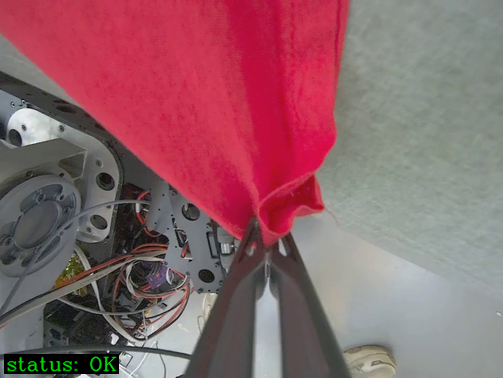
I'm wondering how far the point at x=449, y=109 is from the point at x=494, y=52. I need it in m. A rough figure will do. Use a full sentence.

The vector from the point at x=494, y=52 to the point at x=449, y=109 has a length of 0.02 m.

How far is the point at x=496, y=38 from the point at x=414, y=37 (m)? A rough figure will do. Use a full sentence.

The point at x=414, y=37 lies at a distance from the point at x=496, y=38 of about 0.02 m.

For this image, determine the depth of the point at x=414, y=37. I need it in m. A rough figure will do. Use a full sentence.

The depth of the point at x=414, y=37 is 0.07 m.

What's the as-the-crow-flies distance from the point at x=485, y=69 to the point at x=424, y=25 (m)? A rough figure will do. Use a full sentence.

Measured in 3D, the distance from the point at x=485, y=69 to the point at x=424, y=25 is 0.02 m.

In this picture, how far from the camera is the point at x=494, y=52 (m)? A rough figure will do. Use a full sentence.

From the viewpoint of this photo, the point at x=494, y=52 is 0.07 m away.

